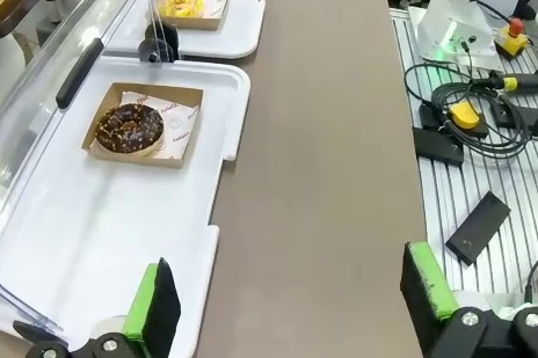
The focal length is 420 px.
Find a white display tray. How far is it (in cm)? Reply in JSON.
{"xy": [85, 221], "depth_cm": 48.8}
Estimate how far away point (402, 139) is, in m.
0.59
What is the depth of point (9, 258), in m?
0.45
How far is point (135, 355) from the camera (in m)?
0.09
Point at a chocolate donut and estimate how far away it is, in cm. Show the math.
Position in the image: (131, 129)
Edges: (96, 129), (162, 129)
Apparent size = 162 − 96 = 66 px
Real size ≈ 9.1 cm
Distance from the camera = focal length × real size / apparent size = 420 × 9.1 / 66 = 57.9 cm
